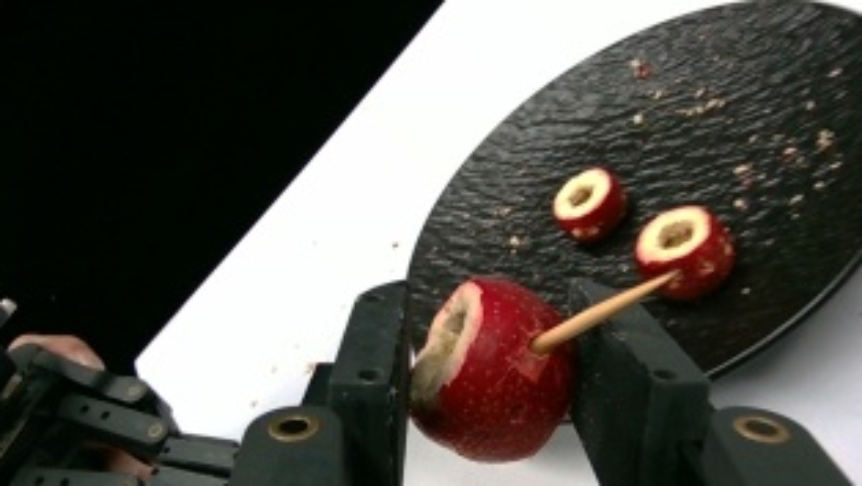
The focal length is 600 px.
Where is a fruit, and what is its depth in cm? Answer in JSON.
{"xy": [490, 385], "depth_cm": 8.7}
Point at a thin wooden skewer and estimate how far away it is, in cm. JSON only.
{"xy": [610, 306], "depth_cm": 8.8}
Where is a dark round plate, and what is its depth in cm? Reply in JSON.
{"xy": [745, 111], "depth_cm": 23.1}
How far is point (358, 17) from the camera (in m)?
1.03
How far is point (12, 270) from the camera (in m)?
0.97
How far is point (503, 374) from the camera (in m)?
0.09
